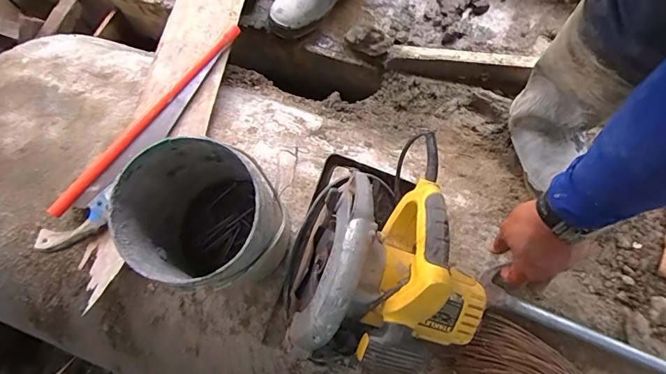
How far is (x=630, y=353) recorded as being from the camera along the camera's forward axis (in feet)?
1.872

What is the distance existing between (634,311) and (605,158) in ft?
1.184

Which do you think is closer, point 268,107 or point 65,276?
point 65,276

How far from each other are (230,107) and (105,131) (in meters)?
0.222

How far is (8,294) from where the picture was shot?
0.722 m

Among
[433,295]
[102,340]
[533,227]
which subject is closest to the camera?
[433,295]

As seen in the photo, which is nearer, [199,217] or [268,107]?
[199,217]

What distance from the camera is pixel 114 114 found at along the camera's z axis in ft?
2.470

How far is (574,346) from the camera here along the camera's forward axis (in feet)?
1.938

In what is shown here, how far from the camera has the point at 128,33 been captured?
43.27 inches

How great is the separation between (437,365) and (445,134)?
17.44 inches

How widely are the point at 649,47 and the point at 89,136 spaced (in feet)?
2.670

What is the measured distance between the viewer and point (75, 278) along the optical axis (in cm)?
68.4

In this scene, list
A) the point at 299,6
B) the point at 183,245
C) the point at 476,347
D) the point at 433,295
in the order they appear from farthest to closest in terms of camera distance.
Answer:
the point at 299,6
the point at 183,245
the point at 476,347
the point at 433,295

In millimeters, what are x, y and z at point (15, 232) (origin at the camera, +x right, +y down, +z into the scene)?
(-533, 77, 694)

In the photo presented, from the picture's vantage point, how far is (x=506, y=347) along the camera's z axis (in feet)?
1.877

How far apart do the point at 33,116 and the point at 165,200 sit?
1.233ft

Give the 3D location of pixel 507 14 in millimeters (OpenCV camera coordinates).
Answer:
(407, -404, 967)

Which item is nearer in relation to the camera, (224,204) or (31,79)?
(224,204)

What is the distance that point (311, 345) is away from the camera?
0.478m

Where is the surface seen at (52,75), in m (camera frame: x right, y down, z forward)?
(-0.536, -0.214, 0.789)

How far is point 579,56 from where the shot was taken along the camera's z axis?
548 millimetres

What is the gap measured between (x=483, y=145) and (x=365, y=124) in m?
0.236
